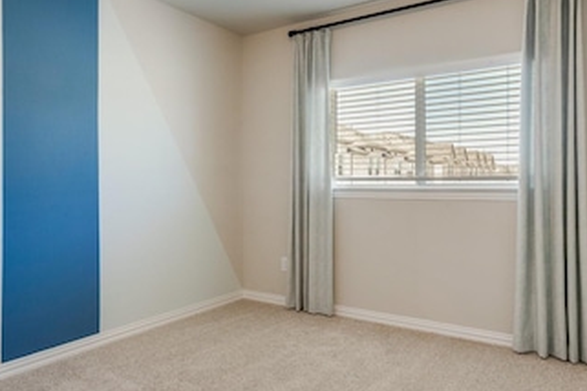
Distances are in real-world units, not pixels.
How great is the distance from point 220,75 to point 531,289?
112 inches

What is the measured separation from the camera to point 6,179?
8.37ft

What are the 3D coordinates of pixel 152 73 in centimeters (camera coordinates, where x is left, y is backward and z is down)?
(106, -347, -91)

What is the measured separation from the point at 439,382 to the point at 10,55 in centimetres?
293

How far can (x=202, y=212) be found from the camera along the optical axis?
3918 millimetres

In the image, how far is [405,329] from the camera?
11.5 feet

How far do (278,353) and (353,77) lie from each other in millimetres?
2121

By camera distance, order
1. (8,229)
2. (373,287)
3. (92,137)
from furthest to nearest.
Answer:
(373,287), (92,137), (8,229)

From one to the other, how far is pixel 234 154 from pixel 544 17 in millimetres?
2523

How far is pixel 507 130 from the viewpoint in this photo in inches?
127

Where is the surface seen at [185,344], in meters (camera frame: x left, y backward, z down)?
(0.71, -3.07, 0.96)

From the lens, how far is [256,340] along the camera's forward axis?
317cm

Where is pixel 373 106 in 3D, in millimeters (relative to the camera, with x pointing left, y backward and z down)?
(-606, -3754, -693)

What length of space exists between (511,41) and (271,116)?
1903 mm

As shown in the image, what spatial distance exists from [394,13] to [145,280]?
2.66m

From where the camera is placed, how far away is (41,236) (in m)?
2.74

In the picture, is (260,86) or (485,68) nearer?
(485,68)

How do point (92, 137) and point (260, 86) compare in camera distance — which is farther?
point (260, 86)

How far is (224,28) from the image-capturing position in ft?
13.5

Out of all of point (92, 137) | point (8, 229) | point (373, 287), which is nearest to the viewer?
point (8, 229)

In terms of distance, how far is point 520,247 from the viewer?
3.02m

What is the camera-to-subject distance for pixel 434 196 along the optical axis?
3434 mm

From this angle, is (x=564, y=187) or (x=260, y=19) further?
(x=260, y=19)
